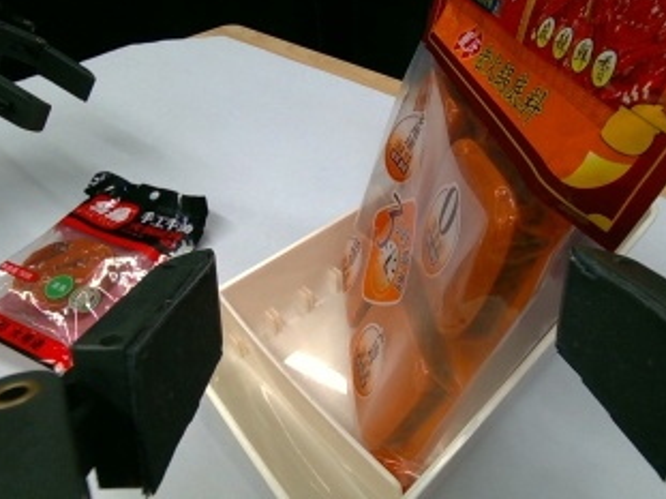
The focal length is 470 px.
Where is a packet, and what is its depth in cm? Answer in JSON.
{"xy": [39, 300], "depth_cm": 28.6}
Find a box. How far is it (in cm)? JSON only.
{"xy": [309, 399], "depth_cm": 19.0}
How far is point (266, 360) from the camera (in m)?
0.218
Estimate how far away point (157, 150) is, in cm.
44.4
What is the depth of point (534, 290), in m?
0.136
